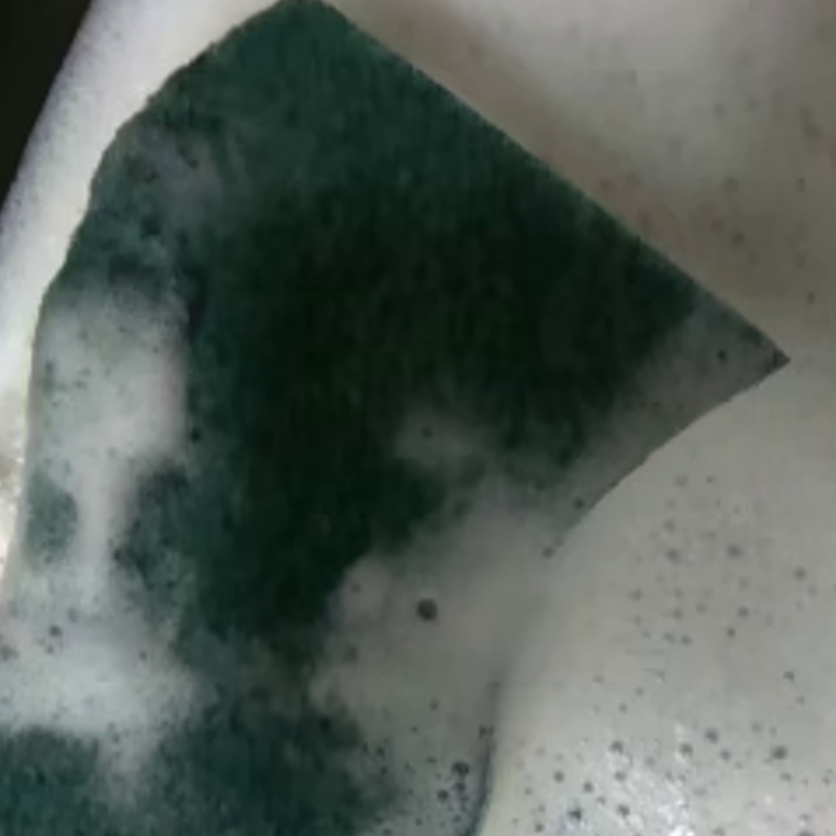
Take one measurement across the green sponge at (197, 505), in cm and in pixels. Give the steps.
Real size ≈ 6.8 cm
Edges: (32, 403), (501, 694)
Size in pixels = √((501 - 32)² + (694 - 403)²) = 552 px
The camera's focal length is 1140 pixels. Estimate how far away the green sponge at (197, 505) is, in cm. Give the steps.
Depth = focal length × real size / size in pixels = 1140 × 6.8 / 552 = 14.0 cm
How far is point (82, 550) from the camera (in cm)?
13.9
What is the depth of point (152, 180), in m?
0.13
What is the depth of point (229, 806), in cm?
14.2
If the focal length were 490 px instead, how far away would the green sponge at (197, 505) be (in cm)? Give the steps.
Depth = focal length × real size / size in pixels = 490 × 6.8 / 552 = 6.0 cm
